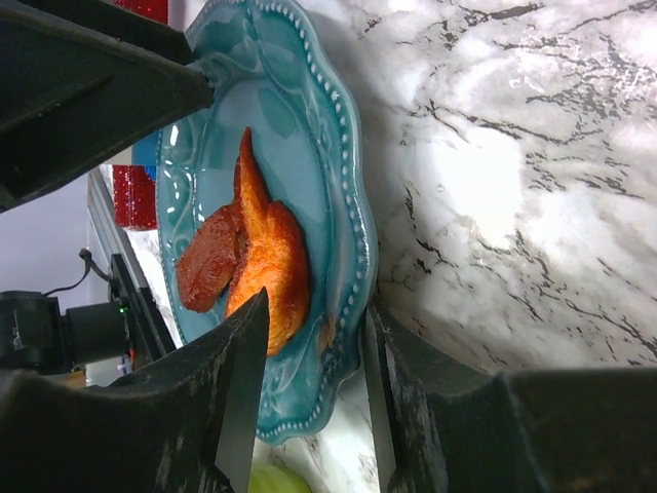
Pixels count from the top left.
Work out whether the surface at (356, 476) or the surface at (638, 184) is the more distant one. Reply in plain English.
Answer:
My answer is the surface at (356, 476).
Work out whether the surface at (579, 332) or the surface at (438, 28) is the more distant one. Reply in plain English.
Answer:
My answer is the surface at (438, 28).
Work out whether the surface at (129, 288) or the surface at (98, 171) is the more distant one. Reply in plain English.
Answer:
My answer is the surface at (98, 171).
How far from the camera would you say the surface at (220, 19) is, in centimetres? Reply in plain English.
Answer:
17.2 centimeters.
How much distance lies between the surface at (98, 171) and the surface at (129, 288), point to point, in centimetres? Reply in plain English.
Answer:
Somewhere around 22.2 centimeters.
